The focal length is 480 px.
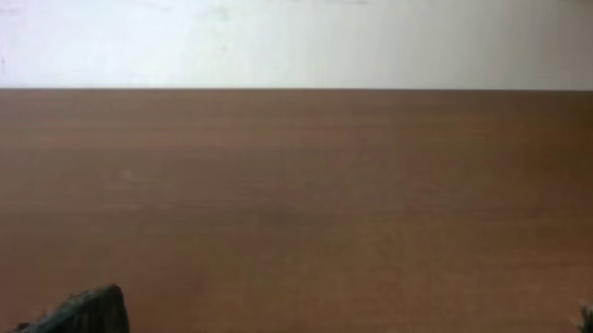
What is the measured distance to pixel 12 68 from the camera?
621 mm

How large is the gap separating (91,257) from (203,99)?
10.99 inches

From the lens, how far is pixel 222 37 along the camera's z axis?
59.5 cm

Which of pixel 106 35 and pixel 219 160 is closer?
pixel 219 160

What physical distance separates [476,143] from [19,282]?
422mm

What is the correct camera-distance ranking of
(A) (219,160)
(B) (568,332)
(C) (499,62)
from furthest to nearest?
(C) (499,62), (A) (219,160), (B) (568,332)

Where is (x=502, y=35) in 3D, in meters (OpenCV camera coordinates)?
(0.270, -0.171, 0.585)

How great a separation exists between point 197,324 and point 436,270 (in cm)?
16.7

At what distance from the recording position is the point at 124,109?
58.2 cm

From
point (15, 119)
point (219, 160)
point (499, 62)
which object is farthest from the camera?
point (499, 62)

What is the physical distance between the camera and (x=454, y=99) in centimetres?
60.0

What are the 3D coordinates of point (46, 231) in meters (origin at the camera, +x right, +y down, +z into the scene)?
(-0.190, 0.049, 0.397)

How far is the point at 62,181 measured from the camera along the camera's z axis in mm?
458

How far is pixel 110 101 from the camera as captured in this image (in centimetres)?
60.2

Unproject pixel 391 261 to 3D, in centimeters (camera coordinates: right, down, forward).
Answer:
(7.1, 7.1, 35.3)

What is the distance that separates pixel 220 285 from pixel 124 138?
248 millimetres

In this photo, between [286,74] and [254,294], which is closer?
[254,294]

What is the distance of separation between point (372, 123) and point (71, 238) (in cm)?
31.7

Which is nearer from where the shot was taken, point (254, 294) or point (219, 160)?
point (254, 294)

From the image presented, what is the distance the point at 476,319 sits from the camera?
30.4 cm

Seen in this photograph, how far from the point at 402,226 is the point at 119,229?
0.22 m

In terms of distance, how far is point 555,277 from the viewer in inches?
12.99

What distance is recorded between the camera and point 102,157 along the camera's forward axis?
491mm
